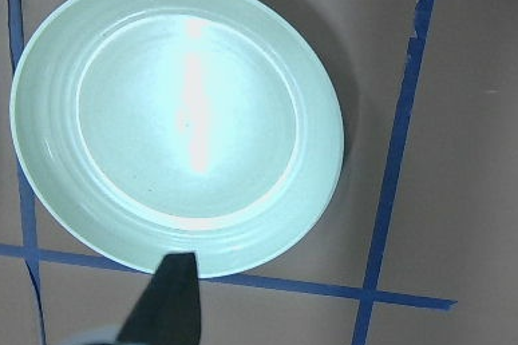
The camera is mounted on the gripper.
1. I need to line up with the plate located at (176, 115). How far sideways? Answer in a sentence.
The horizontal offset in the image from the tool tip to the plate located at (176, 115) is 11.7 centimeters to the left.
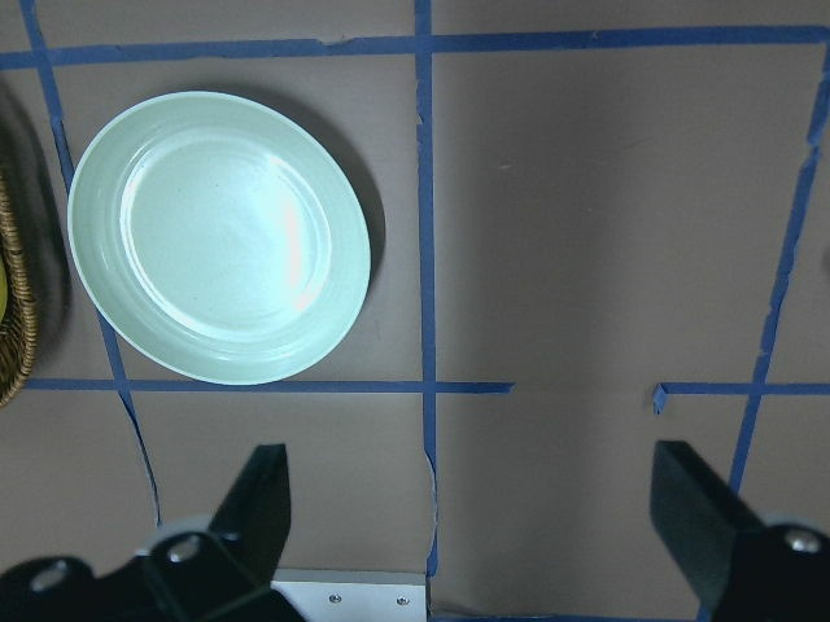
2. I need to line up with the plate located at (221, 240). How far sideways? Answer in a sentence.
The horizontal offset in the image from the tool tip to the plate located at (221, 240) is 15.5 centimeters to the left.
